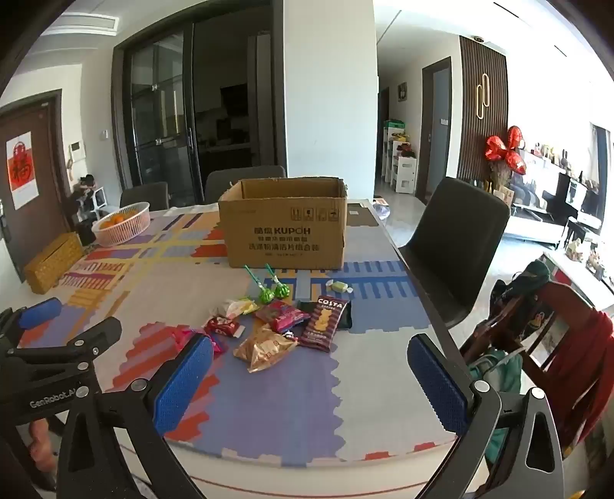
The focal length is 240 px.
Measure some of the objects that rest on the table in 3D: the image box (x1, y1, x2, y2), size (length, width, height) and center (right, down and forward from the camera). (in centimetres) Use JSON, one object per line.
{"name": "gold snack bag", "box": [233, 324, 297, 373], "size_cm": [6.7, 5.8, 4.1], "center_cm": [-5.5, 12.6, 27.8]}
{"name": "maroon Costa snack packet", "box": [299, 296, 348, 352], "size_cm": [8.5, 4.2, 2.3], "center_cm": [2.5, 10.6, 32.8]}

